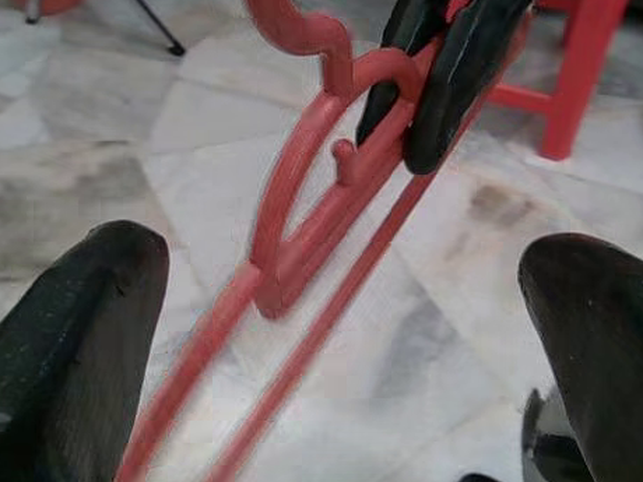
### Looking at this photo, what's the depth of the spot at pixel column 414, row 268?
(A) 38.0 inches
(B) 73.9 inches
A

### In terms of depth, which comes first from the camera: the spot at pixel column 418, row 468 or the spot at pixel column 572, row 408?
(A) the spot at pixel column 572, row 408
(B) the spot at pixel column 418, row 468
A

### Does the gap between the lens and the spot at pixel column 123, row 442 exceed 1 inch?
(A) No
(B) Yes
B

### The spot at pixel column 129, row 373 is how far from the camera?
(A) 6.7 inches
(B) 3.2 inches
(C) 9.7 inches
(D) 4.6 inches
B

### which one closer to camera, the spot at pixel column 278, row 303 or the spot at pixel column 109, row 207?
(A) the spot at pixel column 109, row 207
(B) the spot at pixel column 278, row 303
B

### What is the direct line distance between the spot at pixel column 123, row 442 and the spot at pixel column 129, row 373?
0.4 inches

